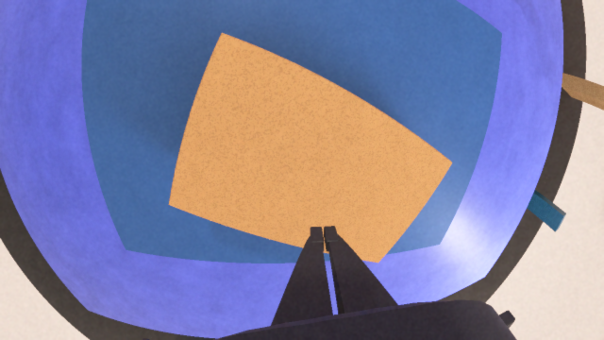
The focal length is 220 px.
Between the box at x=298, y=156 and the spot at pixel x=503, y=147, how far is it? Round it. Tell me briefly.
From the spot at pixel x=503, y=147 to the box at x=298, y=156 it is 38 centimeters.
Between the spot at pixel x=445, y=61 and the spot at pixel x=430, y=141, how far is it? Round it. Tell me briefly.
From the spot at pixel x=430, y=141 to the spot at pixel x=445, y=61 it is 10 centimeters.
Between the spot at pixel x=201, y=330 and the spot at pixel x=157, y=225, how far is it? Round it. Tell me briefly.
From the spot at pixel x=157, y=225 to the spot at pixel x=201, y=330 it is 33 centimeters.
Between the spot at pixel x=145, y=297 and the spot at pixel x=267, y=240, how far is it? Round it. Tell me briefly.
From the spot at pixel x=267, y=240 to the spot at pixel x=145, y=297 it is 31 centimeters.
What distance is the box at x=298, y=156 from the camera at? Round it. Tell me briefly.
Looking through the camera, the box at x=298, y=156 is about 14 centimeters away.
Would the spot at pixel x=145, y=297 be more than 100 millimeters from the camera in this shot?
yes
